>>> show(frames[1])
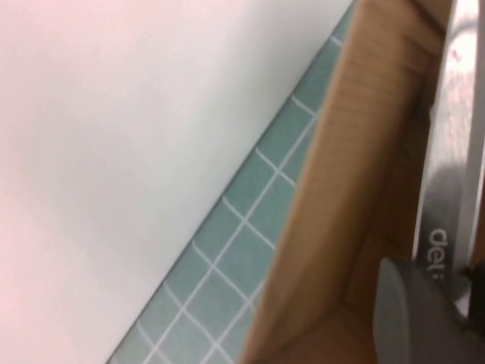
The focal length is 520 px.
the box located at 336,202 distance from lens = 26cm.
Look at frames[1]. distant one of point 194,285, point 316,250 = Point 194,285.
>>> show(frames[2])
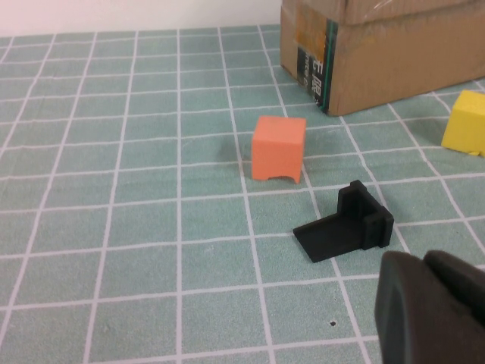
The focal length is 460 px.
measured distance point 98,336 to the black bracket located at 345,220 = 17cm.
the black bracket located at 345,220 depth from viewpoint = 31cm.
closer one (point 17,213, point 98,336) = Point 98,336.
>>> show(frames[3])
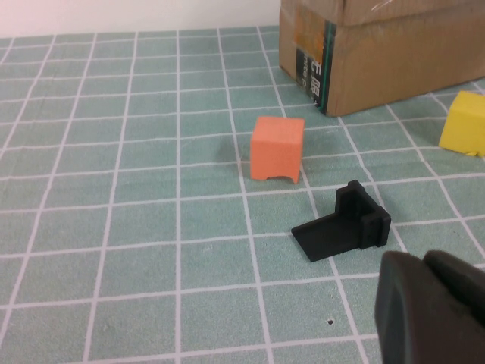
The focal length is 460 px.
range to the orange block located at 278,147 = 33cm.
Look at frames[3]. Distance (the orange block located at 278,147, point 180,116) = 13cm.
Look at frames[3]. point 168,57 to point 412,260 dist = 46cm.
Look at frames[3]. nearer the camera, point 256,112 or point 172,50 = Point 256,112.
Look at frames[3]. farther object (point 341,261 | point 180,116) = Point 180,116.
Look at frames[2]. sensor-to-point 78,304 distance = 27cm.
